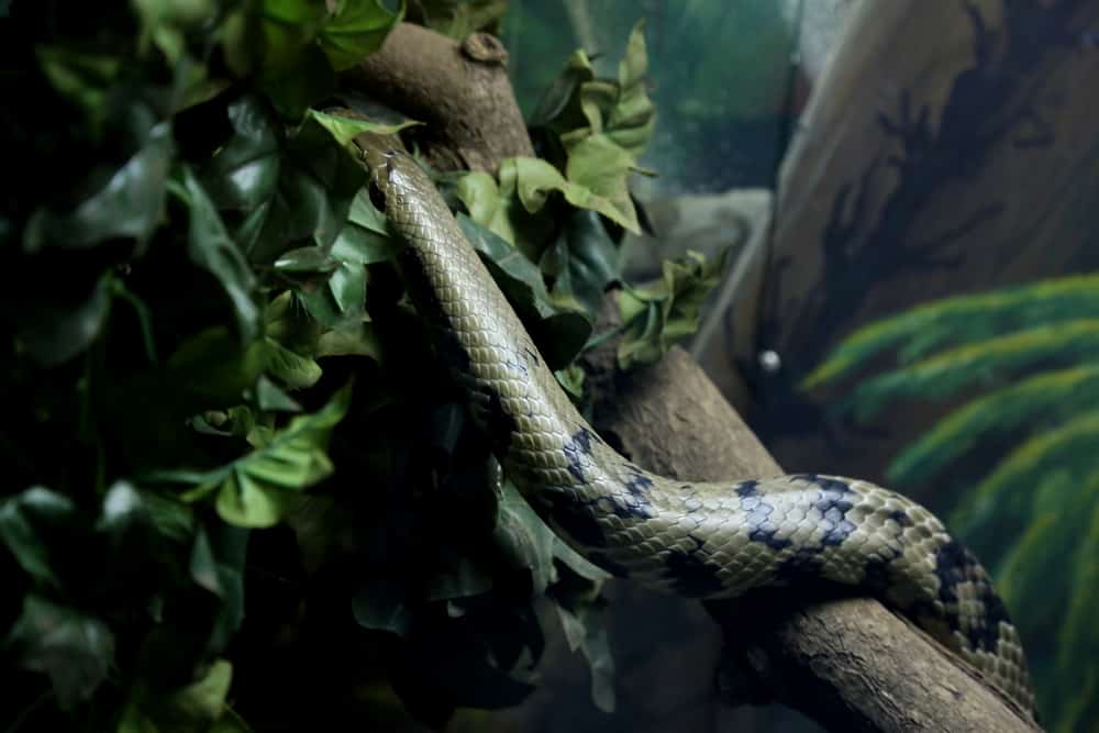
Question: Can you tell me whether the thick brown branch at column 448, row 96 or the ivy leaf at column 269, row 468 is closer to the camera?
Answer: The ivy leaf.

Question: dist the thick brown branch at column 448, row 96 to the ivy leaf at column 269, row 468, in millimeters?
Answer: About 291 mm.

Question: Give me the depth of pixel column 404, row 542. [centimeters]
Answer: About 74.9 cm.

